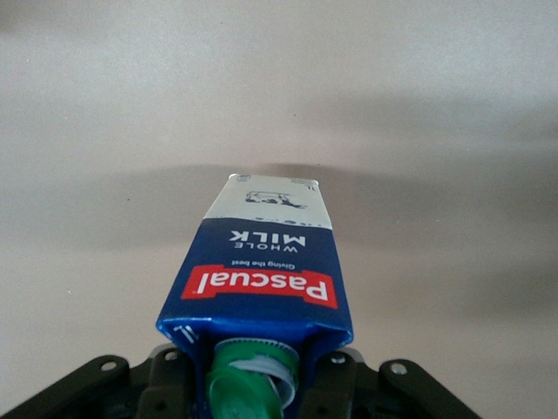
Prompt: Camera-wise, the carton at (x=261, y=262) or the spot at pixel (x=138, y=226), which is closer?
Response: The carton at (x=261, y=262) is nearer the lens.

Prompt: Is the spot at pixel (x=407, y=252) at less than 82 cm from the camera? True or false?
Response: True.

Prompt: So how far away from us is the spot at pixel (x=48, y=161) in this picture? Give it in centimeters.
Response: About 36.2 cm from the camera.

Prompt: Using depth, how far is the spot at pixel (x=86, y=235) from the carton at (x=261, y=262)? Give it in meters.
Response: I'd say 0.326 m.

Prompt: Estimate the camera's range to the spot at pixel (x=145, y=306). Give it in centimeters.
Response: 43.2 cm or so.

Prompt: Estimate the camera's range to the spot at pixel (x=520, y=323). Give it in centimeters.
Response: About 44.6 cm from the camera.

